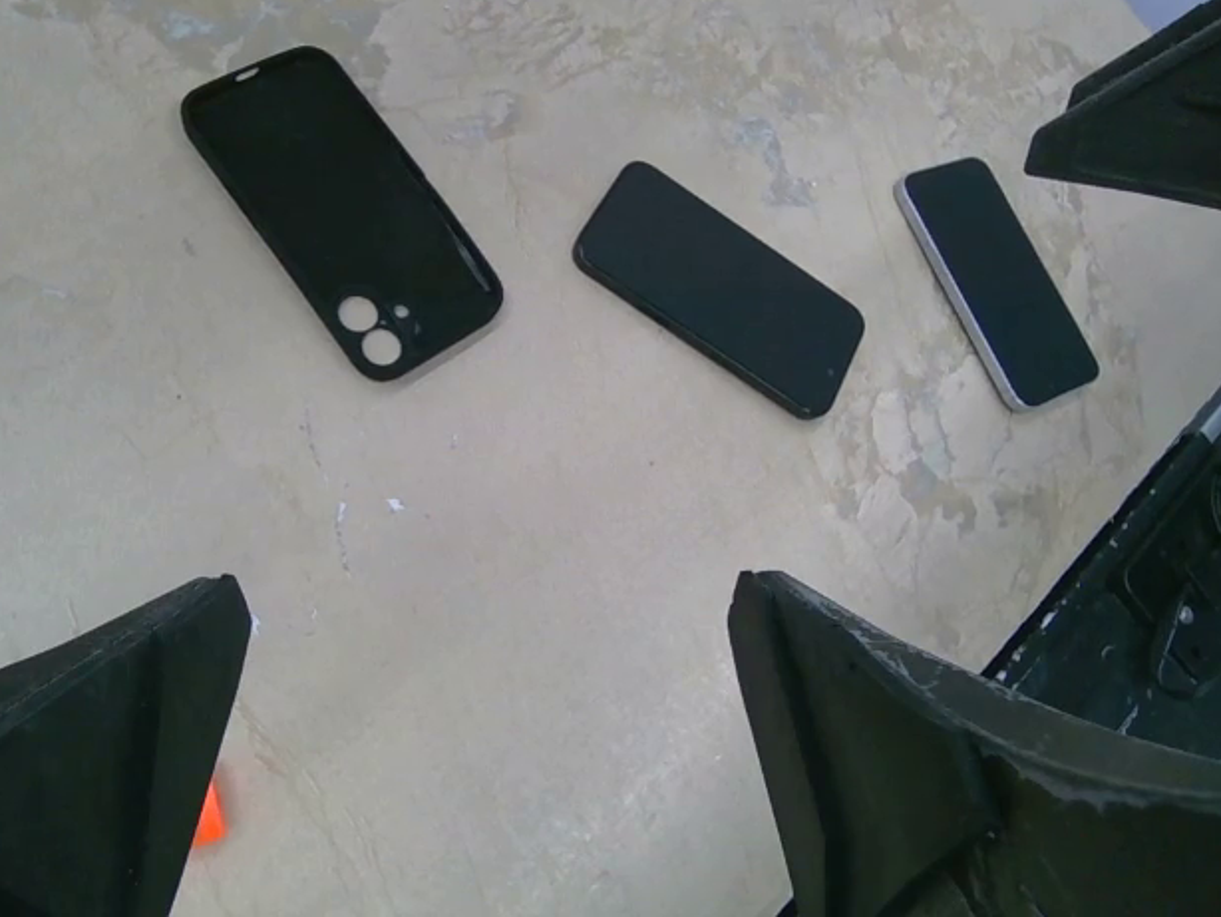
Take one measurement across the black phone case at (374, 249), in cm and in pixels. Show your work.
True span ≈ 15.5 cm
Edges: (242, 67), (446, 349)
Span in pixels = sqrt((446 - 242)^2 + (349 - 67)^2) = 348 px
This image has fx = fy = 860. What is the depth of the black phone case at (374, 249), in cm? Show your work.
Distance = focal length * true span / span in pixels = 860 * 15.5 / 348 = 38.3 cm
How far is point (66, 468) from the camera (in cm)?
31.6
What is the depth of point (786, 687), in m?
0.12
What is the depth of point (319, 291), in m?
0.36
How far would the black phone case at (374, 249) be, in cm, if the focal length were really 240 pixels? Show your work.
Distance = focal length * true span / span in pixels = 240 * 15.5 / 348 = 10.7 cm
